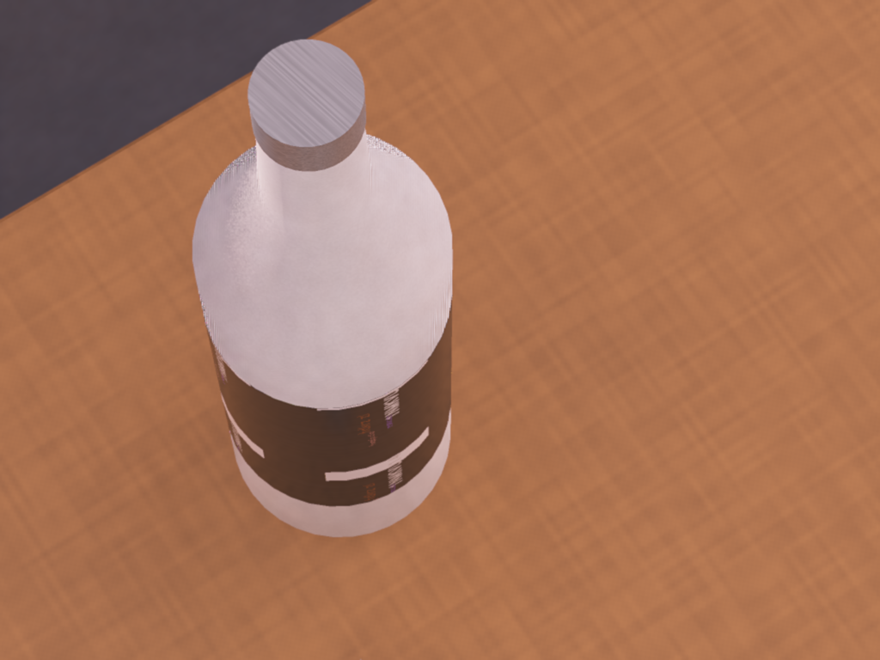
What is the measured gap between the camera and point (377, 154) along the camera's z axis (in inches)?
34.38

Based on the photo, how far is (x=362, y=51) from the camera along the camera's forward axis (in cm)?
112.5

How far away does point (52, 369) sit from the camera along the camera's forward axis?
3.564ft

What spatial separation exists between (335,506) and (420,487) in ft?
0.119

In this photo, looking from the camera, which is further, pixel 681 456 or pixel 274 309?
pixel 681 456

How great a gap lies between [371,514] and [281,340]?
0.569ft

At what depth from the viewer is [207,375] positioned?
108.6 centimetres

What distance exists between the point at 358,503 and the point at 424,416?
0.198 ft

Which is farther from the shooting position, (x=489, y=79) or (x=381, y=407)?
(x=489, y=79)

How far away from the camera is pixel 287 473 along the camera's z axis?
3.287ft

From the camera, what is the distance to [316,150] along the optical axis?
792 mm

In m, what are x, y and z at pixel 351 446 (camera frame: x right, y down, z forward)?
(-0.028, 0.036, 0.965)

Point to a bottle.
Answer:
(327, 303)

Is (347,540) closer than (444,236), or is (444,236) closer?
(444,236)

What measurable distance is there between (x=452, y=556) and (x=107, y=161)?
0.627 ft

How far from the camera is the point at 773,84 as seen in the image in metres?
1.121

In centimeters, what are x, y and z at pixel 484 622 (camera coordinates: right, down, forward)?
(1.5, 10.0, 105.7)

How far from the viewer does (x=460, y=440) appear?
107.8 cm
